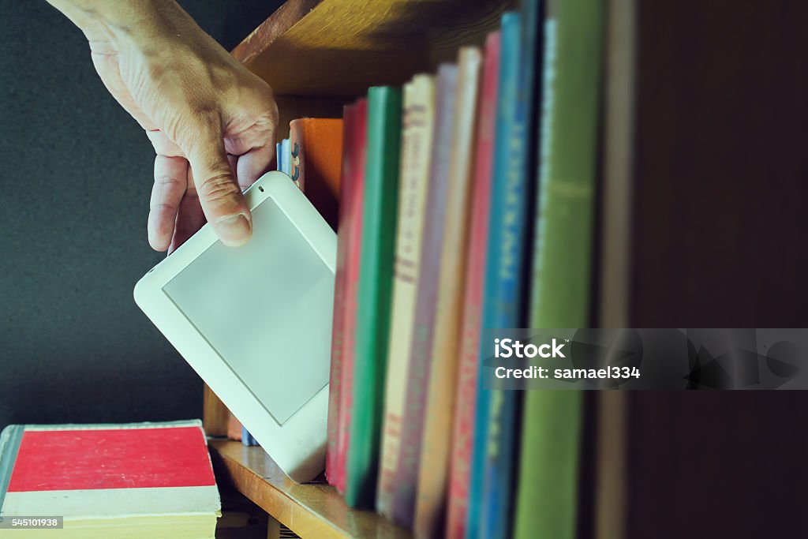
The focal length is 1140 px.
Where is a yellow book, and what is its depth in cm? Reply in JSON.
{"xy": [405, 268], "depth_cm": 57.5}
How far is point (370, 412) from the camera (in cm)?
60.9
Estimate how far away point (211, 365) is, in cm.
69.7
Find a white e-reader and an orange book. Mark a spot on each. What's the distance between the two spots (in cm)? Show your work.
White e-reader: at (258, 319), depth ≈ 70.7 cm
Orange book: at (318, 162), depth ≈ 76.9 cm
Offset across the image ≈ 10.9 cm
Depth offset = 76.9 - 70.7 = 6.2 cm
Total distance = sqrt(offset across the image^2 + depth offset^2) = sqrt(10.9^2 + 6.2^2) = 12.5 cm
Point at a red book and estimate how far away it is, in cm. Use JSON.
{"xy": [351, 285], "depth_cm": 63.1}
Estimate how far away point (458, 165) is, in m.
0.530
